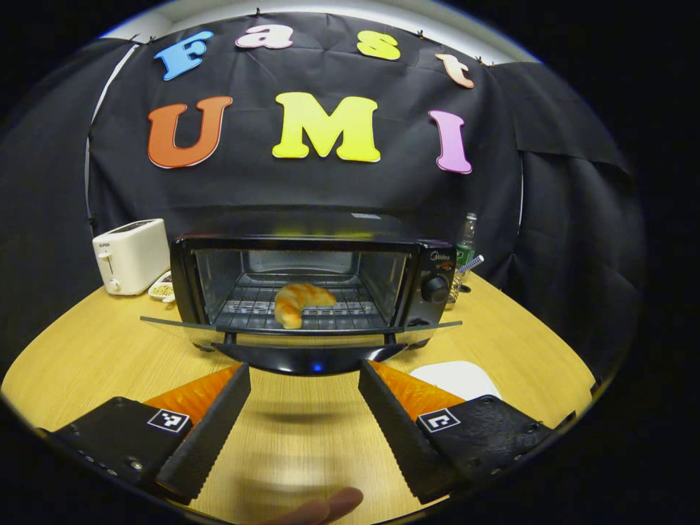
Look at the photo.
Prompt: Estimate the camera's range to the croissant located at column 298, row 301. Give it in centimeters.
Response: 28.7cm

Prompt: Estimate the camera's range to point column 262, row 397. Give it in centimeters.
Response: 20.2cm

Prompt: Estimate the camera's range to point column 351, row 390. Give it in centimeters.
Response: 23.3cm

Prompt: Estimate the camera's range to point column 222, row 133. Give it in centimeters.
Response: 50.3cm

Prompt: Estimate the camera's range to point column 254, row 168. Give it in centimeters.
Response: 56.4cm

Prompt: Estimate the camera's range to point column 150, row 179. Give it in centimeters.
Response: 47.2cm

